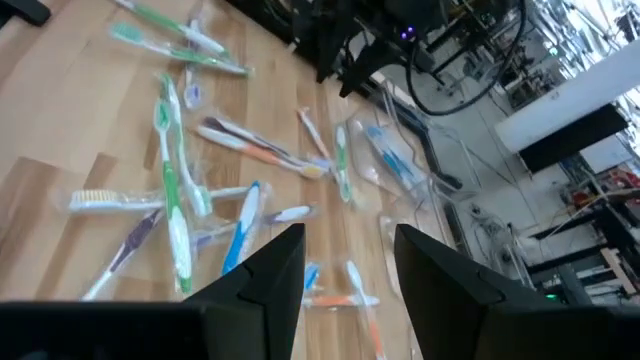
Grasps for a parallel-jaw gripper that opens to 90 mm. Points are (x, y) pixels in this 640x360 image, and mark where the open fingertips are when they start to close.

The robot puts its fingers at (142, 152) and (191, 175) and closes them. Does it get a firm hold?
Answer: Yes

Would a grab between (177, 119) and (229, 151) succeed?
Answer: No

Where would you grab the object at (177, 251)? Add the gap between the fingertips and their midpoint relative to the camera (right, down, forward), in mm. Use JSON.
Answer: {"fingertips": [[146, 172], [220, 214]], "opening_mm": 75, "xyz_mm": [-126, 12, 302]}

